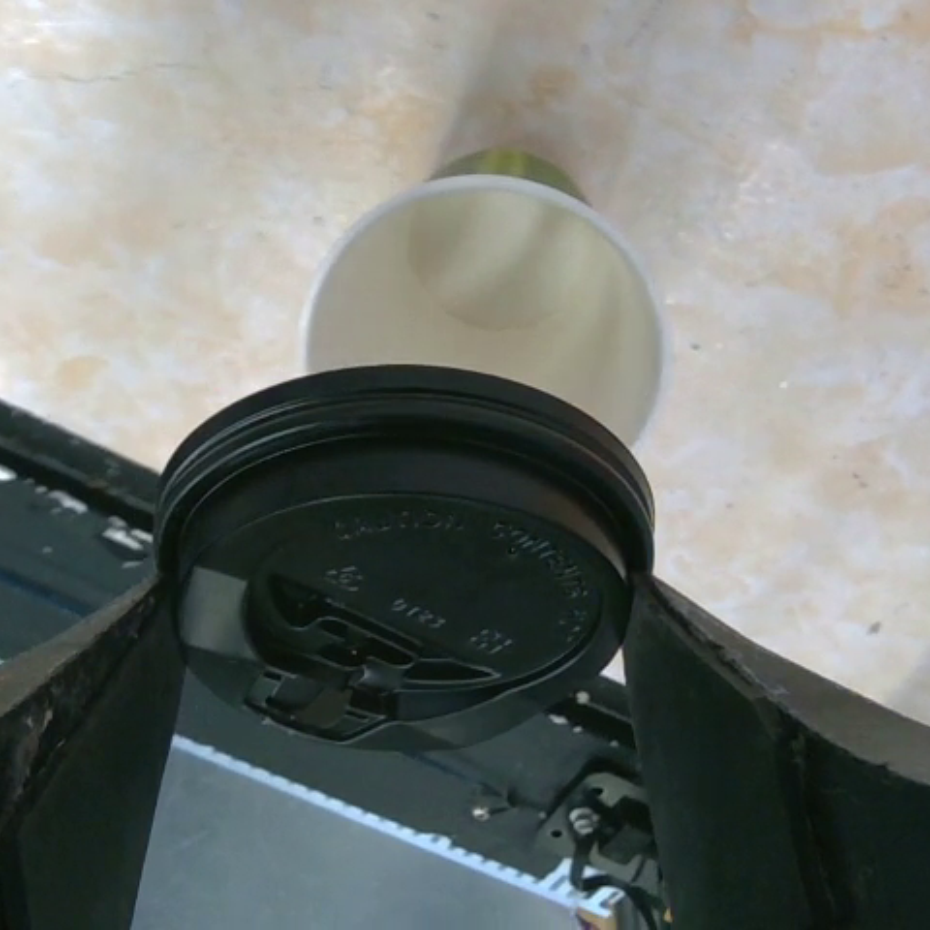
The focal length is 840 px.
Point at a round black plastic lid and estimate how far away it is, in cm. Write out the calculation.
Location: (402, 562)
Opposite edges: (159, 558), (650, 558)
Size in the image = 650 - 159 = 491 px
Actual size ~ 7.9 cm
Depth = focal length * actual size / size in the image = 840 * 7.9 / 491 = 13.5 cm
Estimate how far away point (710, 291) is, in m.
0.29
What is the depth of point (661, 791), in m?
0.12
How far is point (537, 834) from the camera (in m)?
0.45
